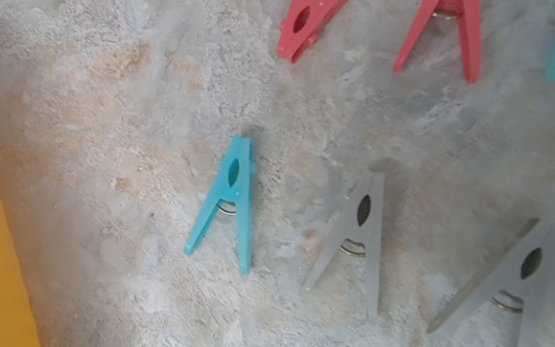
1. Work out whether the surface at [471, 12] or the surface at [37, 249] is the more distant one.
The surface at [37, 249] is the more distant one.
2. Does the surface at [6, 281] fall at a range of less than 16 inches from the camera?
Yes
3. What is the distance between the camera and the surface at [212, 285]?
It's about 8.3 inches away.
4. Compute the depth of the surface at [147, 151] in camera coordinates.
It's about 8.5 inches away.
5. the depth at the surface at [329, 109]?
That's 8.1 inches.
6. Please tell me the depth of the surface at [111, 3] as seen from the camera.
The camera is 8.8 inches from the surface at [111, 3].
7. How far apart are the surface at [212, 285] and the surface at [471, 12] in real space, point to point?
Approximately 5.9 inches.
